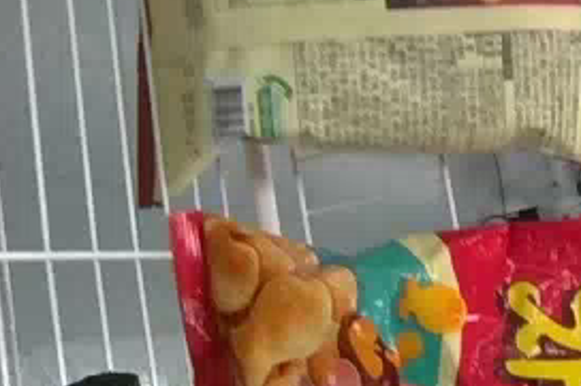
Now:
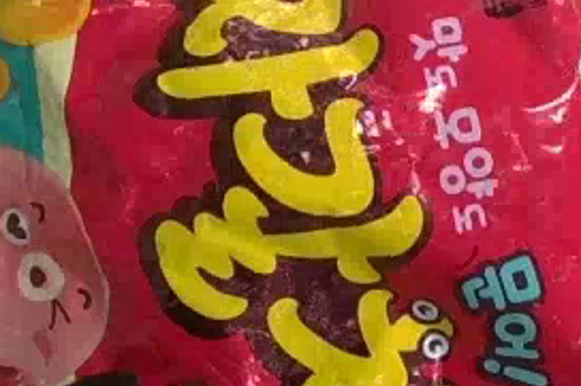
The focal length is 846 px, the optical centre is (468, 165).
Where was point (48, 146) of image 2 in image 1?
out of view
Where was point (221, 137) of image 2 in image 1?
out of view
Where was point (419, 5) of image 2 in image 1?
out of view
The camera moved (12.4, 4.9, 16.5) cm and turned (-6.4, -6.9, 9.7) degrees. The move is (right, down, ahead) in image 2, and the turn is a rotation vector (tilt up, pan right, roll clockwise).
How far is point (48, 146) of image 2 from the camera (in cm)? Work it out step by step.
In image 1: out of view, so can't triangulate
Depth: about 16.7 cm
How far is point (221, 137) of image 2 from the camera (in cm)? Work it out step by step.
In image 1: out of view, so can't triangulate
Depth: about 15.8 cm
